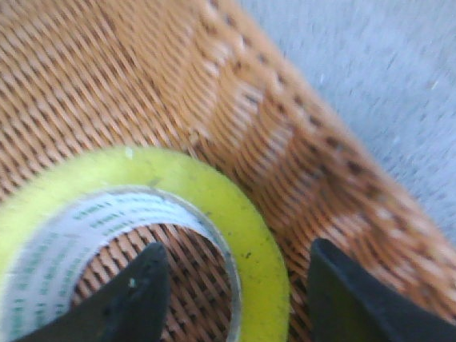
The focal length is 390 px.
Suppose the brown basket at pixel (x=80, y=75) gets bumped rightward in the photo. Does that move it toward the centre?
Answer: Yes
Which thirds line would the brown basket at pixel (x=80, y=75) have to cross the centre of the frame to reach: left or right?
Answer: Right
